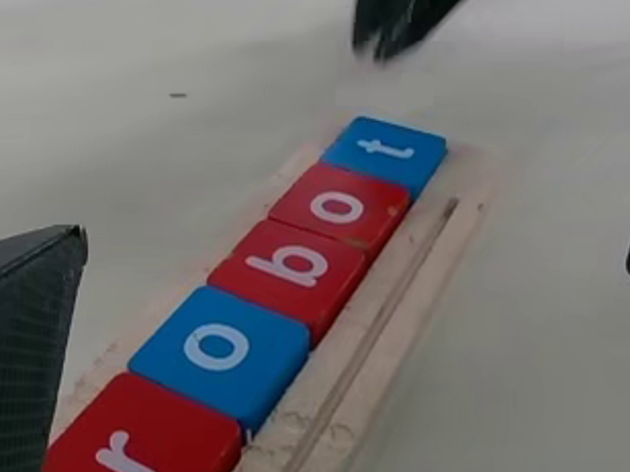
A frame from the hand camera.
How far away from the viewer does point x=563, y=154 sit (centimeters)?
28.0 cm
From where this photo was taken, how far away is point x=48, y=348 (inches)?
3.4 in
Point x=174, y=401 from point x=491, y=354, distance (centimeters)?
8.1 cm
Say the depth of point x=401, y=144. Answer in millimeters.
260 mm
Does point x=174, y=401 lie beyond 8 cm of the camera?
yep
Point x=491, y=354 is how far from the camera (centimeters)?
20.5 cm
